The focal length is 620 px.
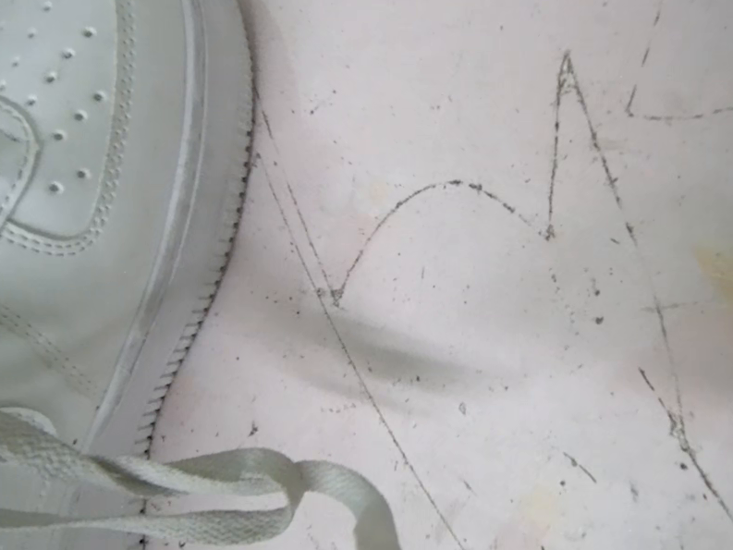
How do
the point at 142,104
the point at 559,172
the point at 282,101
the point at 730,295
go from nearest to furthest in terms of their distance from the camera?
1. the point at 730,295
2. the point at 559,172
3. the point at 142,104
4. the point at 282,101

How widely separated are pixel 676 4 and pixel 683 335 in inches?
3.30

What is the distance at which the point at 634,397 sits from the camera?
157 mm

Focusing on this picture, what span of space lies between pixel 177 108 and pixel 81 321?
0.202 feet

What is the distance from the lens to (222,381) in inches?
8.92

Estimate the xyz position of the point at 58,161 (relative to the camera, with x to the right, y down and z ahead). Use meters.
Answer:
(-0.076, -0.027, 0.180)

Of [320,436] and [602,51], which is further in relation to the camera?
[320,436]

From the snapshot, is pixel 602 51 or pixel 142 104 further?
pixel 142 104

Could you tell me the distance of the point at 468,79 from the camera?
18.5cm

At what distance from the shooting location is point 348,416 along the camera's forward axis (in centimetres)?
20.2

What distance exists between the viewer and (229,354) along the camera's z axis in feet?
0.740

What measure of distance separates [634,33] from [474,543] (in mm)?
143

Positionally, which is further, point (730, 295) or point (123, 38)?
point (123, 38)

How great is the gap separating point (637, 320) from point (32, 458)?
0.161 metres

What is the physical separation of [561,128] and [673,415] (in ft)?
0.263

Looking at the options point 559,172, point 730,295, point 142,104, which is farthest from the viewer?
point 142,104

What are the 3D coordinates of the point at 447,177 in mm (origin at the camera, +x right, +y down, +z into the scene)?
(26, -28, 187)

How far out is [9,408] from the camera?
185mm

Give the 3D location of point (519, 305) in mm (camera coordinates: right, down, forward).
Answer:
(45, 8, 174)

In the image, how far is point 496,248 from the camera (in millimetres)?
178

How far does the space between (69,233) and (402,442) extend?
0.344 ft

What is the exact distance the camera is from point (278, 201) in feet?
0.716

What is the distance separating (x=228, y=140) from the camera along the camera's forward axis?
215 mm
